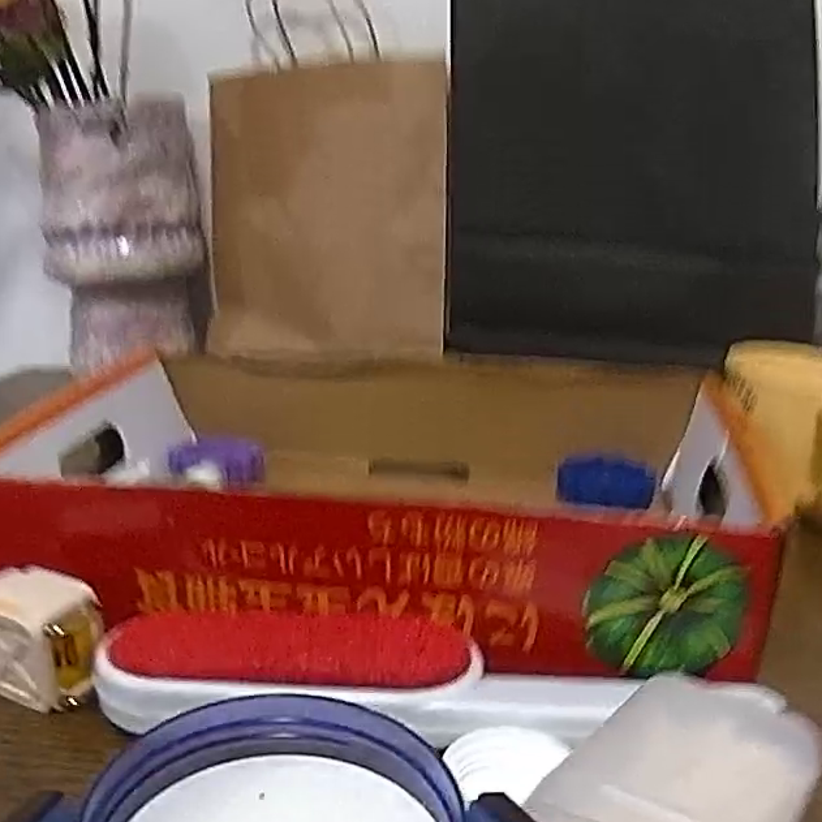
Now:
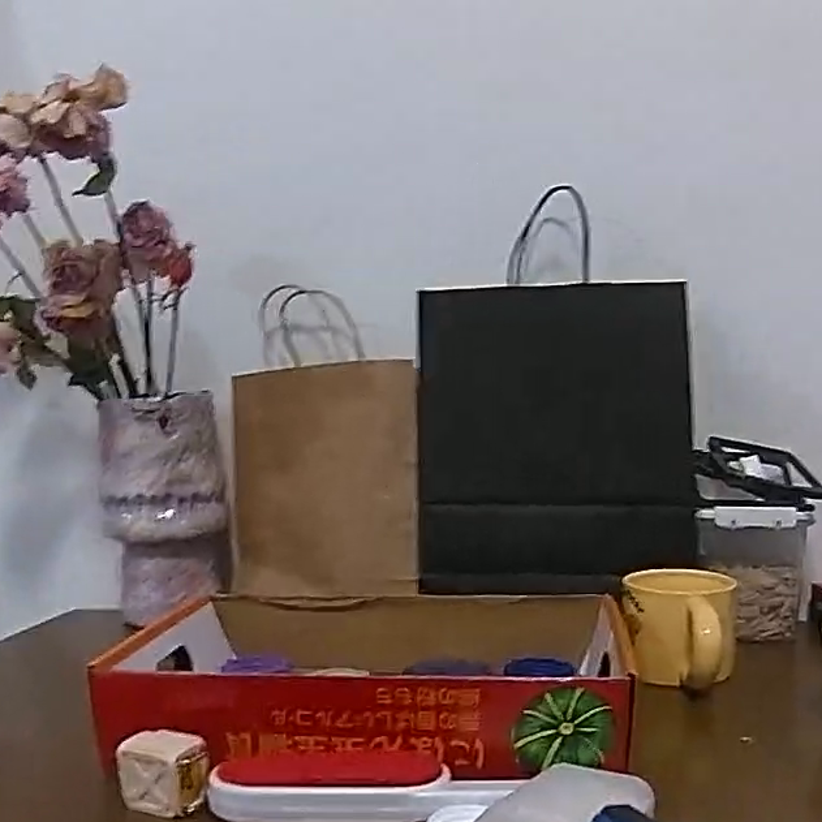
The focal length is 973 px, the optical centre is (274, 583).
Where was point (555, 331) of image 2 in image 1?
[638, 24]
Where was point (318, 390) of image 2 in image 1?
[318, 94]
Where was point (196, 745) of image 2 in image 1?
[81, 601]
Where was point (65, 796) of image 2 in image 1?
out of view
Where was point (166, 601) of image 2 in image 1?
[116, 358]
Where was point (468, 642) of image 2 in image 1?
[510, 429]
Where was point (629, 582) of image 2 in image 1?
[734, 365]
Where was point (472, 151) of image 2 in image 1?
out of view
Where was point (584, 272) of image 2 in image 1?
out of view
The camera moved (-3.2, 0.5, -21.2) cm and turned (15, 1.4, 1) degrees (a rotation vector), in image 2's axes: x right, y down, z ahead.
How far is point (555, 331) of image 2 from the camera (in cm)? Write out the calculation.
In image 1: (638, 24)
Lens distortion: too large to triangulate
Estimated depth ≈ 81.1 cm
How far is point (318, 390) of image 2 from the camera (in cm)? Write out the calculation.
In image 1: (318, 94)
Lens distortion: too large to triangulate
Estimated depth ≈ 95.4 cm
